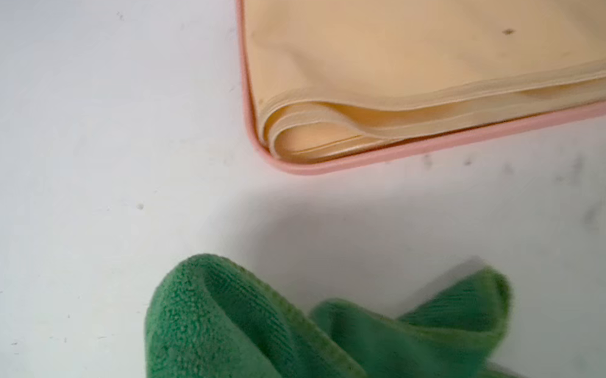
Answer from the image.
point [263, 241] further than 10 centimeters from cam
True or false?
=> True.
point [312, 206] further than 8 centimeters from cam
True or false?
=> True.
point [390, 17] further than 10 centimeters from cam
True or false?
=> True.
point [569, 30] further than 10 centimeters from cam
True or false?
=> True.
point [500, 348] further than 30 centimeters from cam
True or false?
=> False.
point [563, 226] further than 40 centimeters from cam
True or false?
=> False.
